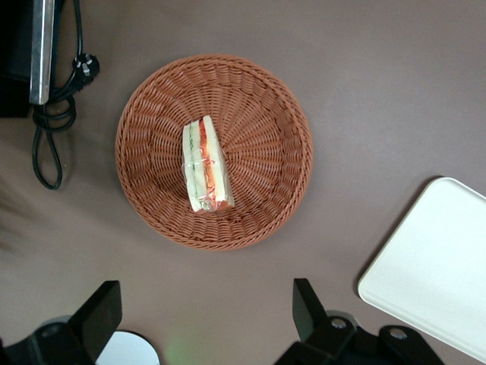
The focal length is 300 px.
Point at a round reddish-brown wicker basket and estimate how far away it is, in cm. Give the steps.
Pixel: (260, 123)
Endpoints: (116, 152), (312, 152)
Span in the image = 312 − 116 = 196 px
Physical span ≈ 29.0 cm
Distance from the camera = focal length × physical span ÷ span in the image = 300 × 29.0 ÷ 196 = 44.4 cm
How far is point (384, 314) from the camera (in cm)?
55.7
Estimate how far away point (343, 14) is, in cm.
44.1
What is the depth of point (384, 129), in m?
0.480
